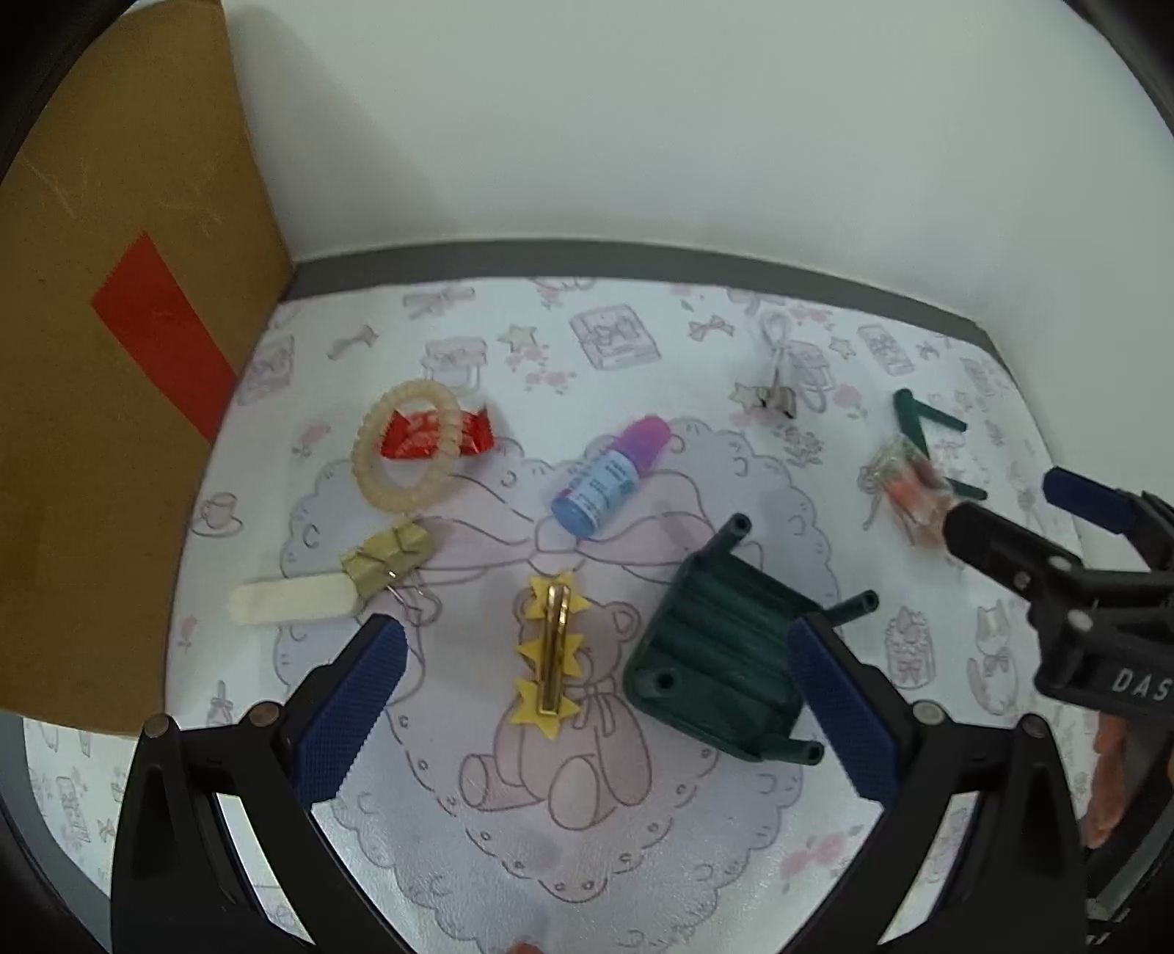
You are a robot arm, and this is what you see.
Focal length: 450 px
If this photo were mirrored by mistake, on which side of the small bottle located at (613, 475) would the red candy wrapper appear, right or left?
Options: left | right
right
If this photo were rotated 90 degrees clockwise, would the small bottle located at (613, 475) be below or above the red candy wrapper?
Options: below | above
below
